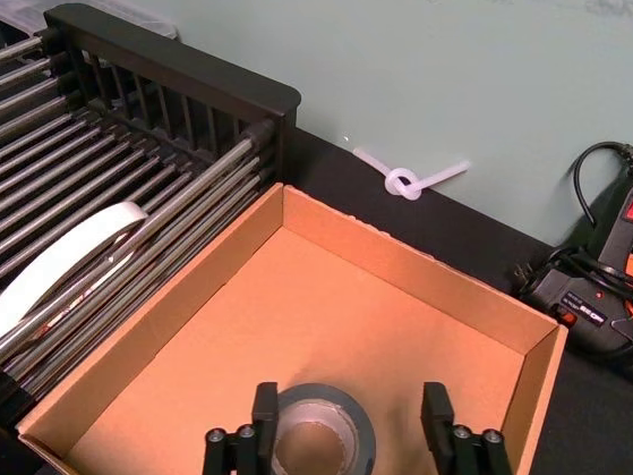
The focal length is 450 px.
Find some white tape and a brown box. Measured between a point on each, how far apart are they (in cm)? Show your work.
White tape: at (118, 219), depth ≈ 20.3 cm
Brown box: at (304, 295), depth ≈ 29.4 cm
Gap in the image plane ≈ 8.9 cm
Depth gap = 29.4 − 20.3 = 9.1 cm
Straight-line distance = √(gap in the image plane² + depth gap²) = √(8.9² + 9.1²) = 12.7 cm
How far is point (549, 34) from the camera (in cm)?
25.5
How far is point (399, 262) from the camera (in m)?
0.289
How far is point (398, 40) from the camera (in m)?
0.308
